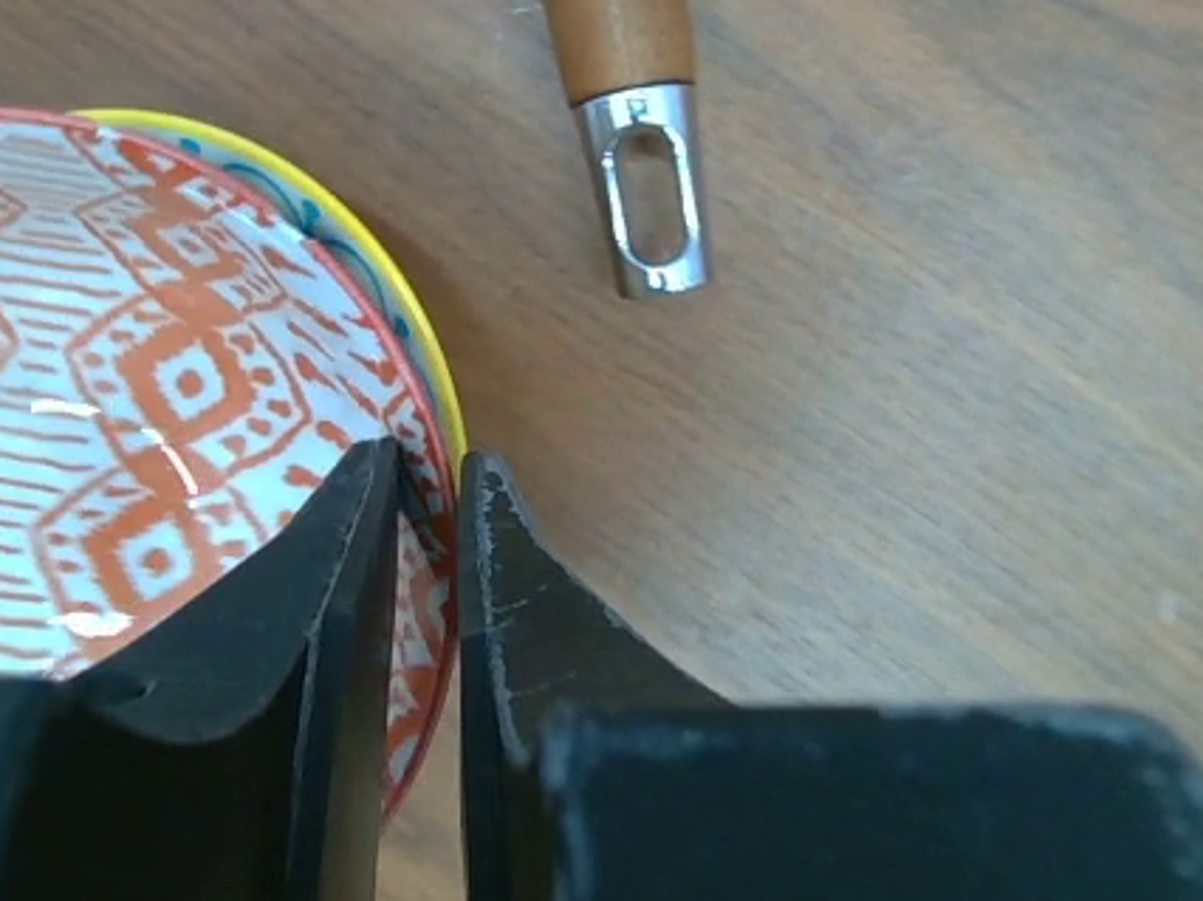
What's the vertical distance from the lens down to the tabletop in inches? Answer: about 8.4in
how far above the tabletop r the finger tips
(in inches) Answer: about 2.8in
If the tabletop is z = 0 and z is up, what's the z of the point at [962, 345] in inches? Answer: about 0.0in
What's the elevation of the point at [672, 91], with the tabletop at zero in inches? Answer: about 0.9in
